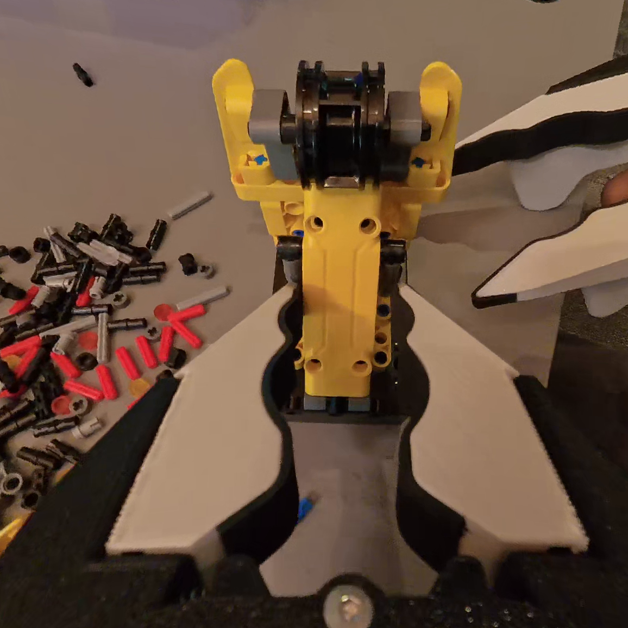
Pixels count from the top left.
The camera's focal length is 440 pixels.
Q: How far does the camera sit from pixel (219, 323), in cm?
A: roughly 20.8 centimeters
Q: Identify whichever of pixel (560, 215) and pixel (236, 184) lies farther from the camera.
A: pixel (560, 215)
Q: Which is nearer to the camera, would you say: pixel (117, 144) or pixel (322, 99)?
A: pixel (322, 99)
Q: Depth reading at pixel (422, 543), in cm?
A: roughly 7.2 centimeters
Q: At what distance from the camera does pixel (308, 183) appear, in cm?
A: roughly 13.0 centimeters
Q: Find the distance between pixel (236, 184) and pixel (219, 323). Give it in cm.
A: roughly 8.0 centimeters
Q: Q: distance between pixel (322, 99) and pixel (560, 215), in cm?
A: roughly 17.5 centimeters
